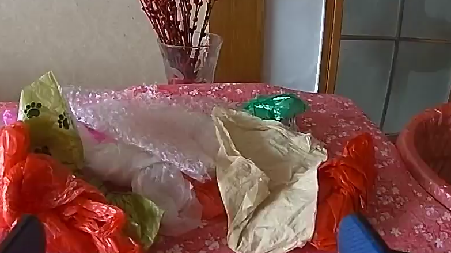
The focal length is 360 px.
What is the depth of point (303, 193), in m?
0.280
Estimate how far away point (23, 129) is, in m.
0.284
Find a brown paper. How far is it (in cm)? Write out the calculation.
Location: (268, 163)
Edge pixels: (217, 179), (317, 196)
Span in the image = sqrt((317 - 217)**2 + (196 - 179)**2) = 101 px
Actual span ~ 8.7 cm
Depth = focal length * actual span / span in the image = 360 * 8.7 / 101 = 31.0 cm
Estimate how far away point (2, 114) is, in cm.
49.5
